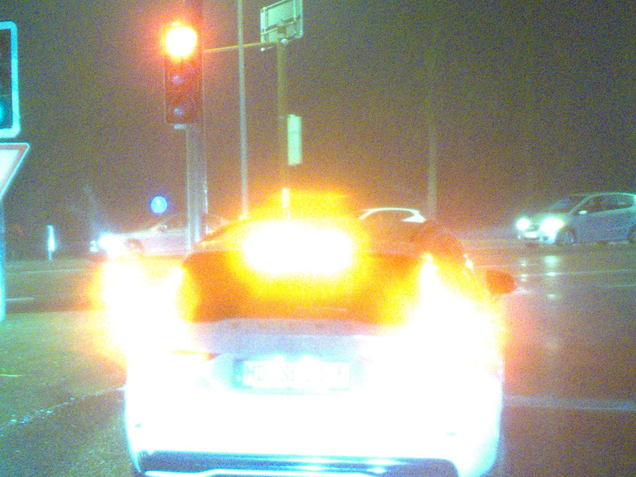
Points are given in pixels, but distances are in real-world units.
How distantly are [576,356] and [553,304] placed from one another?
6202 millimetres

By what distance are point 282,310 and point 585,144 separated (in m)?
59.4

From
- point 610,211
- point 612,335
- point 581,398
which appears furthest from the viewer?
point 610,211

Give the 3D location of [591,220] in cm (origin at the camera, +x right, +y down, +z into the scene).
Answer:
(770, -51, 3853)

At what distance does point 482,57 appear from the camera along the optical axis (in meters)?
51.8

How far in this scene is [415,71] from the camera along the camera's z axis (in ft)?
167

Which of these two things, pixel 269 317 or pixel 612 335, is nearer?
pixel 269 317

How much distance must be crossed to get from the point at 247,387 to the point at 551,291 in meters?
16.2

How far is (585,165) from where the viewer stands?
66208 millimetres

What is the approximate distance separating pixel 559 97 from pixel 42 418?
59.7 meters

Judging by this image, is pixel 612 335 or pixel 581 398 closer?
pixel 581 398

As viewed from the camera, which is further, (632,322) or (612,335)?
(632,322)

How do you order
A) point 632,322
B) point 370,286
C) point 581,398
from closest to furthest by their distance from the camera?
point 370,286
point 581,398
point 632,322

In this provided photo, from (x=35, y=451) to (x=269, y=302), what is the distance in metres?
2.77

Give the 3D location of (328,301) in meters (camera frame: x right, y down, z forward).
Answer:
(0.05, 0.29, 6.26)

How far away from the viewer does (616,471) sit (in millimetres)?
7927

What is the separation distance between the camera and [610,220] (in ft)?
127

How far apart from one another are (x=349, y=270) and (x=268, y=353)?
511 mm

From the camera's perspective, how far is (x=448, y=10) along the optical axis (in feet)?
171

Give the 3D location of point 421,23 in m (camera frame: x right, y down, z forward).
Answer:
(3.98, -8.20, 52.40)

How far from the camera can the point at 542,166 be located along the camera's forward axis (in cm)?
6625

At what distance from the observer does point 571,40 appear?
217ft

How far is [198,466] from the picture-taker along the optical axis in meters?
6.01
